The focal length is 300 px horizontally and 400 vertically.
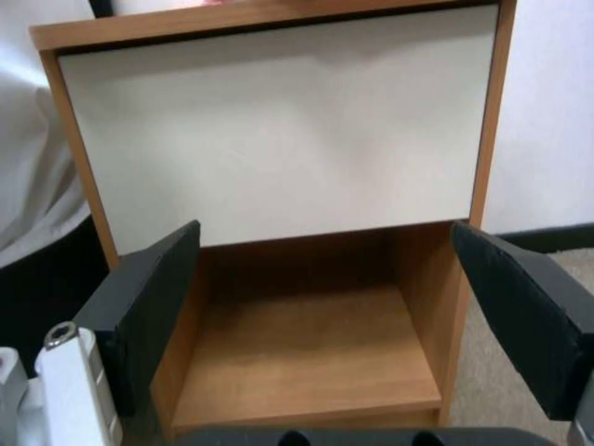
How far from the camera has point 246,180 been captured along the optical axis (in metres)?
0.284

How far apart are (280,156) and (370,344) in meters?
0.312

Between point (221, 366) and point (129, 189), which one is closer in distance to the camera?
point (129, 189)

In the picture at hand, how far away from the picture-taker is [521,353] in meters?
0.086

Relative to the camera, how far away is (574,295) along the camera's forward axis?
78 millimetres

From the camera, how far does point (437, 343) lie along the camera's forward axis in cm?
41.2

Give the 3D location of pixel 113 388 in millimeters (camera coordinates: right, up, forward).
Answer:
(-46, -31, 76)

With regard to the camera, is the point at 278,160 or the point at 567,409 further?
the point at 278,160

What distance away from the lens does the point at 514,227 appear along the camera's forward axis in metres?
0.686

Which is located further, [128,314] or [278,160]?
[278,160]

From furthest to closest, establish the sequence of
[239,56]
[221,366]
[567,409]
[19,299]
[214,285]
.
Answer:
[214,285]
[221,366]
[19,299]
[239,56]
[567,409]

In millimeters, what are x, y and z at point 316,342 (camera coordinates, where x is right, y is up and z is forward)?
(31, -149, 499)

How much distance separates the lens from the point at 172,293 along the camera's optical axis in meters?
0.101

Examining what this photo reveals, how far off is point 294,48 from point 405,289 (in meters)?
0.395

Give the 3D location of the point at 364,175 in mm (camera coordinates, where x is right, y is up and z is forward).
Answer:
(62, 33, 285)

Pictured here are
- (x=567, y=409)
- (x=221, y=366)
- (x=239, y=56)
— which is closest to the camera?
(x=567, y=409)

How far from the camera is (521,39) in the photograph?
547 mm

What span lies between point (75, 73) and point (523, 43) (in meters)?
0.684

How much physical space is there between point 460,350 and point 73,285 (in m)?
0.602

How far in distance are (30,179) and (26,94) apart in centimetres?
6.4

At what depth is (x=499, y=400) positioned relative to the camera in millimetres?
482

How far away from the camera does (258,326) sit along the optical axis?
1.756ft

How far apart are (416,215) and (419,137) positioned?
2.37 inches
